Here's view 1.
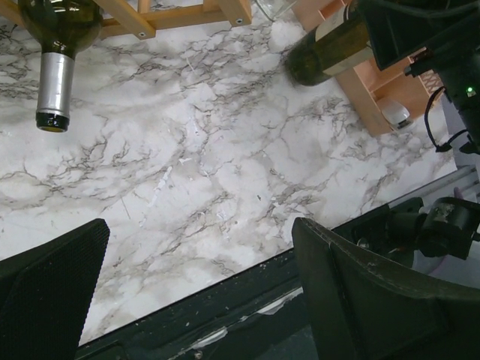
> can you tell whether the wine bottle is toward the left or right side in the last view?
right
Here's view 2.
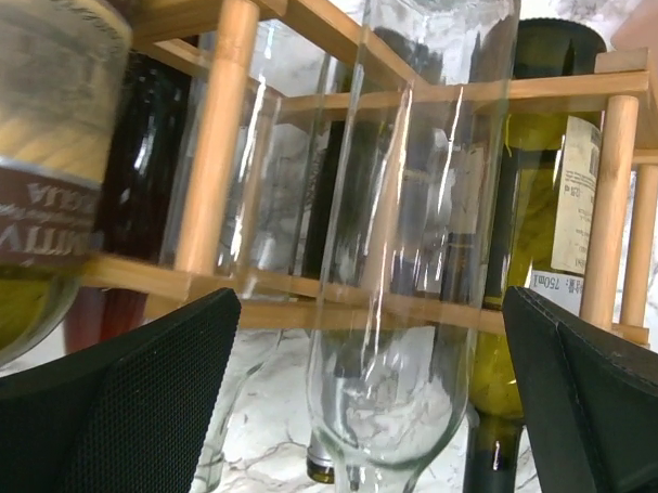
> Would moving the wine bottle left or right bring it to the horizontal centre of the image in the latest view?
right
